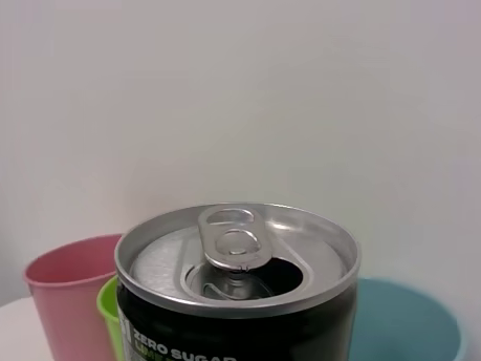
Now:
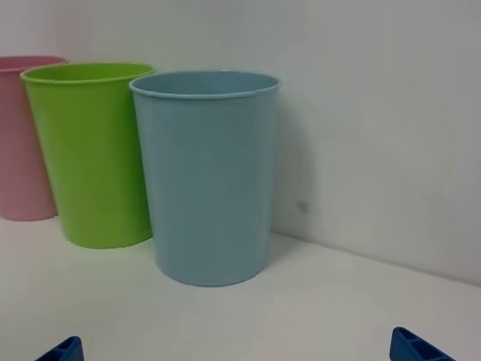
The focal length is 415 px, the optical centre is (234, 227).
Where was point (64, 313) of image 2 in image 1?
out of view
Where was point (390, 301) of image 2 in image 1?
out of view
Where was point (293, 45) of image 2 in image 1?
[463, 252]
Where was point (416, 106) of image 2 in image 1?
out of view
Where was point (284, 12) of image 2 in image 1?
[446, 209]
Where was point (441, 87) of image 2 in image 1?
out of view
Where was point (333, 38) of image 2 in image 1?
out of view
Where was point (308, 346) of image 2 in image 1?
out of view
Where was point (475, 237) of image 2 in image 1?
out of view
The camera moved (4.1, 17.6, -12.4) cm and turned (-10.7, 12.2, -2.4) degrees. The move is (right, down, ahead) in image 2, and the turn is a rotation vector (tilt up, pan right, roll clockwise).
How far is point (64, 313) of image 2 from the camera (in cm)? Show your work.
Same point in image 1: out of view, so can't triangulate
Estimated depth ≈ 44.6 cm
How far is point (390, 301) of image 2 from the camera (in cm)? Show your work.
Same point in image 1: out of view, so can't triangulate
Estimated depth ≈ 46.3 cm
